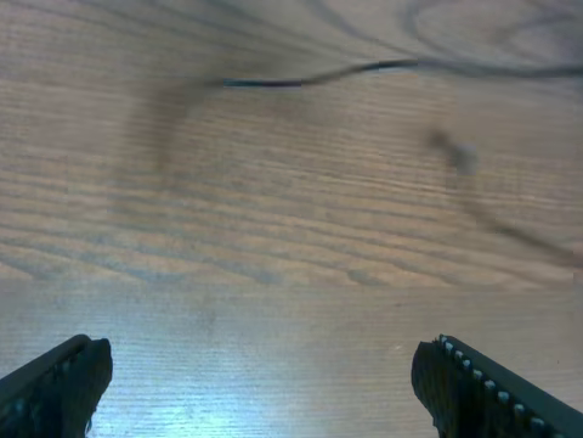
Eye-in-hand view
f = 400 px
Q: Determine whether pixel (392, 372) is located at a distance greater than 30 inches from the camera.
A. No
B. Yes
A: A
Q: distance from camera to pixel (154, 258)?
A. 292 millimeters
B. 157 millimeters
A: A
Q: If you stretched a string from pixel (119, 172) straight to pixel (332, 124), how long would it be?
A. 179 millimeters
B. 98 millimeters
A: A
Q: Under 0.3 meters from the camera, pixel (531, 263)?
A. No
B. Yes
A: A
